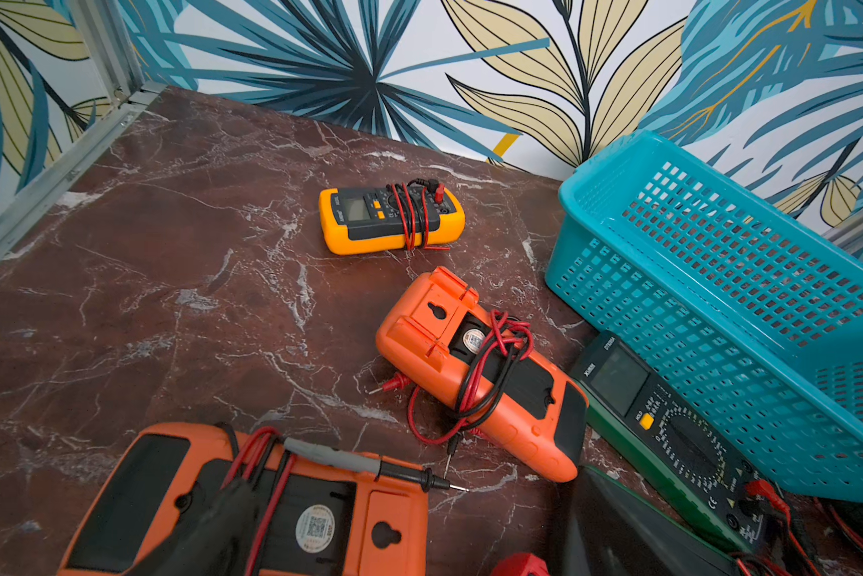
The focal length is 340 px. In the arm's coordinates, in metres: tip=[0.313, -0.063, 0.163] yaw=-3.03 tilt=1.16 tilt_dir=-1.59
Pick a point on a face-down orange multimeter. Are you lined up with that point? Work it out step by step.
Face-down orange multimeter: at (390, 532)
Spot straight below the gripper: (359, 535)
Offset right in the picture: about 0.017 m
Offset up in the picture: about 0.002 m
Picture right, in the arm's axes = (cos(yaw), sin(yaw)) = (cos(-3.03), sin(-3.03)) = (-0.994, -0.111)
Picture up, in the arm's axes = (-sin(yaw), cos(yaw)) = (0.111, -0.994)
Move = offset right * picture right + offset up * picture up = 0.017 * (-0.994, -0.111) + 0.002 * (0.111, -0.994) = (-0.017, -0.004) m
New position = tip + move = (0.313, -0.063) + (-0.017, -0.004) = (0.296, -0.067) m
Distance to move = sqrt((-0.017)^2 + (-0.004)^2) = 0.017 m
Lined up (within 0.02 m)? 0.017 < 0.02, so yes
